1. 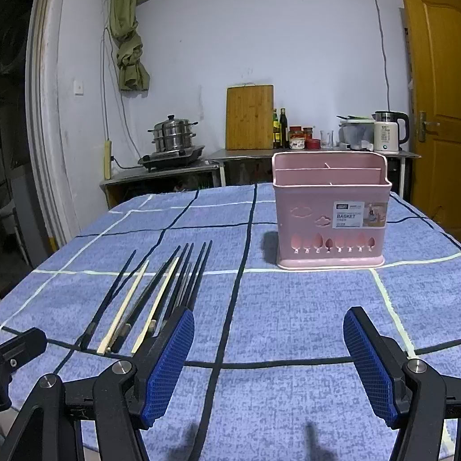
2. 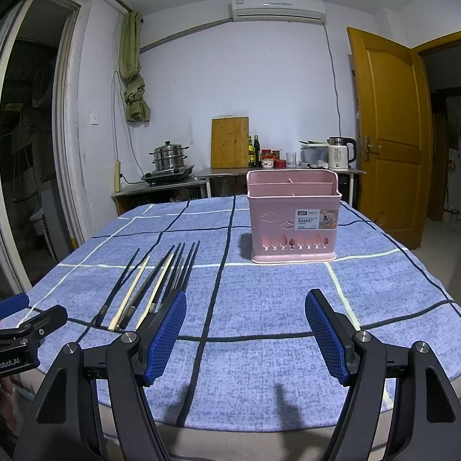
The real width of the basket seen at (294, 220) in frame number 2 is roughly 0.138 metres.
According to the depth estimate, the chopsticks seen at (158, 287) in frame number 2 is 0.302 metres from the camera.
